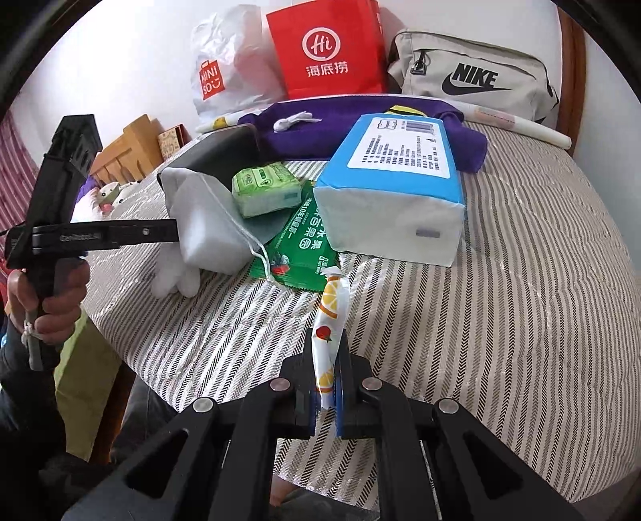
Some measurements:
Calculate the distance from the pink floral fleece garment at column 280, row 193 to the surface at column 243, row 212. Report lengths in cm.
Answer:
not in view
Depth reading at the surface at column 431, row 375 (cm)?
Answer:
11.8 cm
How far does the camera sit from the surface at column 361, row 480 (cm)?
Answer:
9.0 cm
